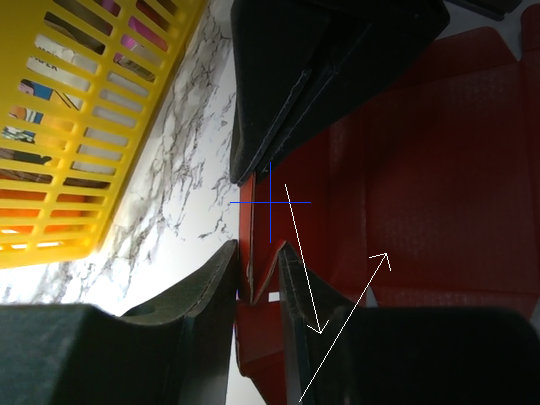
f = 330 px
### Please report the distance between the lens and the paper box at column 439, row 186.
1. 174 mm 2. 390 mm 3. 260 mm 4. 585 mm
1

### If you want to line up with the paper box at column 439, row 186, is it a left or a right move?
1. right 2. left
1

